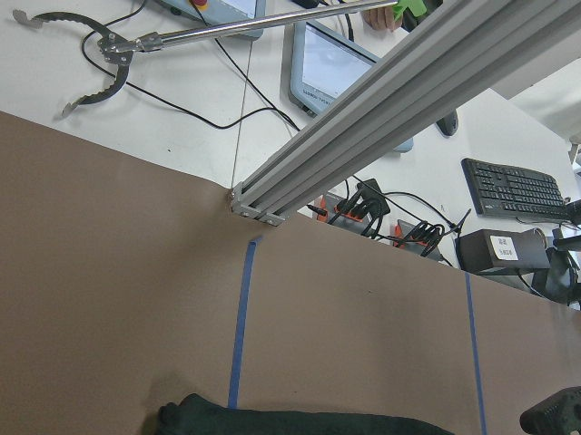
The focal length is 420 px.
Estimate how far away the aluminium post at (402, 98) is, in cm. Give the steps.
Real size ≈ 6.4 cm
Endpoints: (379, 62), (422, 129)
Apparent size = √((422 − 379)² + (129 − 62)²) = 80 px
Distance = focal length × real size / apparent size = 420 × 6.4 / 80 = 33.6 cm
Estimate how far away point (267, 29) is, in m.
0.80
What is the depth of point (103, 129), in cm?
55.3
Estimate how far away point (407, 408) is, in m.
0.54
